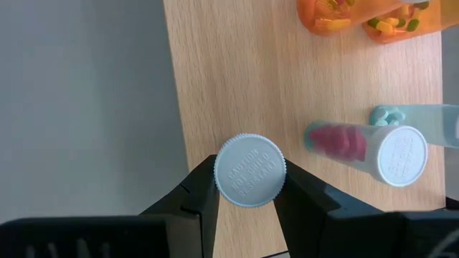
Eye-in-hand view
1. Using pixel coordinates with the origin at the top-left corner, does the orange bottle at pixel (426, 17) have a smaller x value than the white cap at pixel (249, 168)?
no
2. Printing this photo line by line beginning at the top, would the white cap at pixel (249, 168) start printing earlier than the orange bottle at pixel (426, 17)?
no
3. Swinging the camera to the left, is the orange bottle at pixel (426, 17) lost from view later or earlier than the middle of the current shot?
earlier
4. Towing the orange bottle at pixel (426, 17) and the white cap at pixel (249, 168) away from the lens together, is the white cap at pixel (249, 168) the trailing one?
yes
